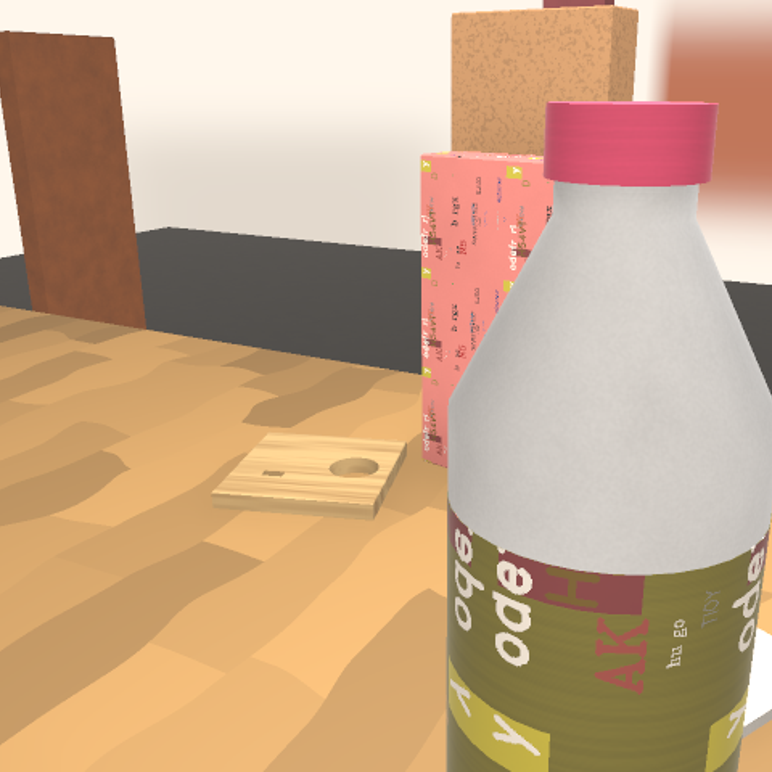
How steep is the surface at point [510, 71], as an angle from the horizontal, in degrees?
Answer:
90°
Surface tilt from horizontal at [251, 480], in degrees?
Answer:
0°
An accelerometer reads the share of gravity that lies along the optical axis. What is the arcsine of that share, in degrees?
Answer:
19°
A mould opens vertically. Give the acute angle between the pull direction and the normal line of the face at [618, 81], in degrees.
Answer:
90°
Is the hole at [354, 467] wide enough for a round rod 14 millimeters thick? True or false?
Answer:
true
